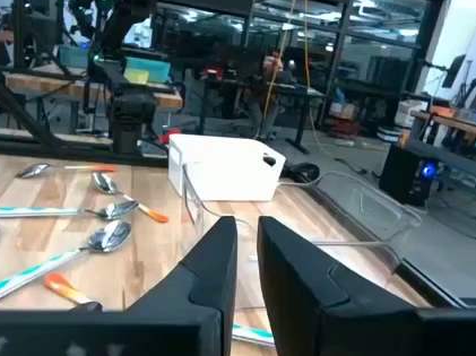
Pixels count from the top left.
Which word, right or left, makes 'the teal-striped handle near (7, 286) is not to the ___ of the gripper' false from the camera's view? left
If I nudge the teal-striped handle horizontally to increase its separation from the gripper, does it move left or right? left
